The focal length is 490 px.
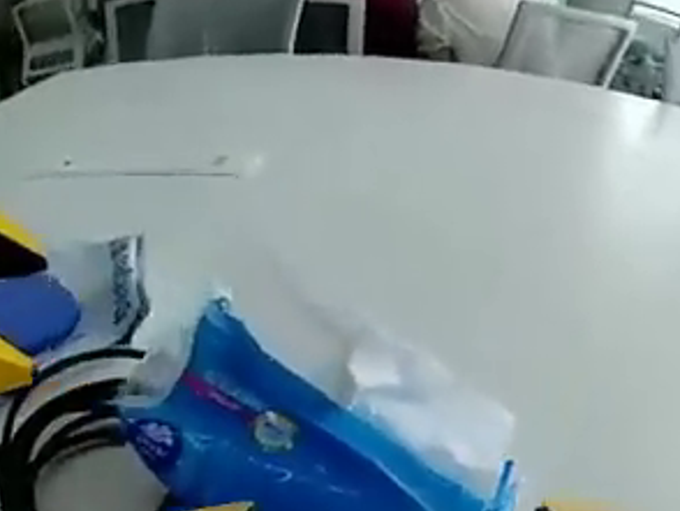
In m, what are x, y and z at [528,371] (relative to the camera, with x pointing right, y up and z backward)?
(0.105, -0.064, -0.254)

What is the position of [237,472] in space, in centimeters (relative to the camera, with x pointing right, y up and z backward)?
(-3.6, -7.3, -15.1)

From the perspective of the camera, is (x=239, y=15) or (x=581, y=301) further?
(x=239, y=15)

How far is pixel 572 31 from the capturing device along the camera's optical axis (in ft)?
3.743

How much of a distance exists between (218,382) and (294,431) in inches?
1.38

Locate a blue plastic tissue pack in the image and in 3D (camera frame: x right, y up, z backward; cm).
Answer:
(313, 475), at (-1.0, -7.2, -14.8)

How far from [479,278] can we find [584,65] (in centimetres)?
122.6

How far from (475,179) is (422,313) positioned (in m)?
0.216

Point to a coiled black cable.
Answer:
(52, 475)

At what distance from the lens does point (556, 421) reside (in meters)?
0.223

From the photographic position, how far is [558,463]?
202 millimetres

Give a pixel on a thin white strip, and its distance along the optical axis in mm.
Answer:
(153,165), 490 mm

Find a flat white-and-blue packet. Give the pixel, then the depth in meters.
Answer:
(89, 292), 0.293 meters

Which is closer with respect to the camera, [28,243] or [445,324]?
[28,243]

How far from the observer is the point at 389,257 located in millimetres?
346

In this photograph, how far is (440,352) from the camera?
0.876 feet

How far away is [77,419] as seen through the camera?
0.713ft

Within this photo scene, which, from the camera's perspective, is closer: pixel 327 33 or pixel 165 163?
pixel 165 163

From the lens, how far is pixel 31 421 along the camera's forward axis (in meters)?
0.196

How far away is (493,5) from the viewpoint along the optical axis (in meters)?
1.181

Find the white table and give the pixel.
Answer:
(533, 216)

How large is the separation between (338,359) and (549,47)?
48.16 inches
